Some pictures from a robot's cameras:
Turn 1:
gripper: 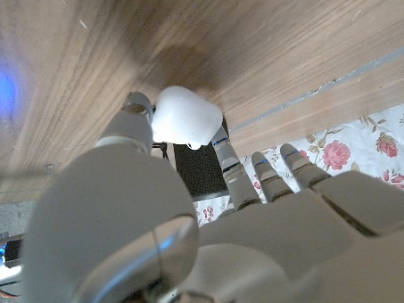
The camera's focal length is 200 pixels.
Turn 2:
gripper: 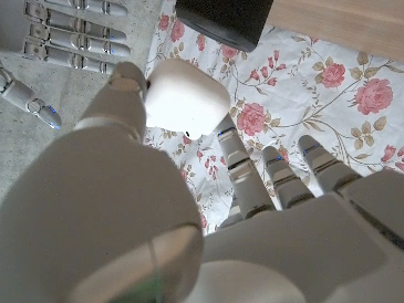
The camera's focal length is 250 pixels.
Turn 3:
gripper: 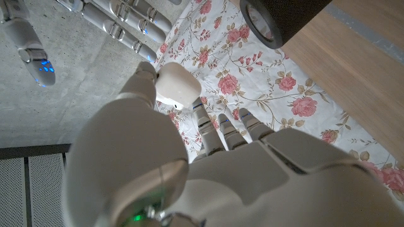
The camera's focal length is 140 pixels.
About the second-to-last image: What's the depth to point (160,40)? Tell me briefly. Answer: It's about 86.0 centimetres away.
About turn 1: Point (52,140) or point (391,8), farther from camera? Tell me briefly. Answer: That would be point (52,140).
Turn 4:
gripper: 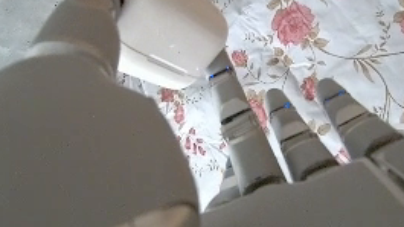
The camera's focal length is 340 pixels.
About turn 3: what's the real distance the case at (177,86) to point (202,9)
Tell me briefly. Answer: Looks like 70.6 centimetres.
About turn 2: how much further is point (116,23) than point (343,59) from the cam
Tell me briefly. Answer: About 43.1 centimetres.
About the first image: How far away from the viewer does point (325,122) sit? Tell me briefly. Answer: It's roughly 39.7 centimetres from the lens.
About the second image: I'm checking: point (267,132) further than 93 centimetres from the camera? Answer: Nope.
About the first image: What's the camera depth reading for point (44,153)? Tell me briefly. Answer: 31.2 centimetres from the camera.
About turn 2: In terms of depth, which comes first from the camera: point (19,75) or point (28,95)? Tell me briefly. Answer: Point (28,95), I think.
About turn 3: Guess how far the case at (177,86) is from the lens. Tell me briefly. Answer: Looks like 14.2 centimetres.
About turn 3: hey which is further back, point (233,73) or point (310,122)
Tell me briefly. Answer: It's point (233,73).
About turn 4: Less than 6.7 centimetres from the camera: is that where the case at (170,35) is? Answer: Nope.
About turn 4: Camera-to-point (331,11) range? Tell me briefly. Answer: 59.7 centimetres.
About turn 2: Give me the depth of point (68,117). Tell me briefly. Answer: It's about 92.3 centimetres away.
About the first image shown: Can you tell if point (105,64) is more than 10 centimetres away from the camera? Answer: Yep.
